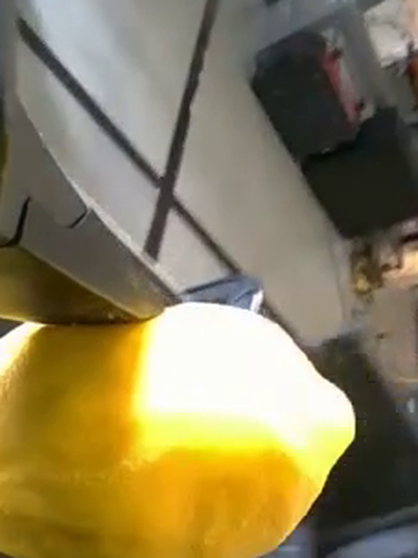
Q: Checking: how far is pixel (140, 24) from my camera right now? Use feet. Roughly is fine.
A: 8
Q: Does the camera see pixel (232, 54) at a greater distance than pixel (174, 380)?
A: Yes
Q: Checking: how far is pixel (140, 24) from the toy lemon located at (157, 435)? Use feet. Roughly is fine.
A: 8
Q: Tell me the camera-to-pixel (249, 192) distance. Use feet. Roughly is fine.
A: 9
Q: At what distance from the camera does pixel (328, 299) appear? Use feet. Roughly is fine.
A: 11
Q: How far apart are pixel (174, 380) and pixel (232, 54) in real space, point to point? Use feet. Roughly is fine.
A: 11
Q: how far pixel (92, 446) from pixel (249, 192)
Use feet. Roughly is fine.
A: 9
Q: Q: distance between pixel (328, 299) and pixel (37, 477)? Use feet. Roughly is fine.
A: 11
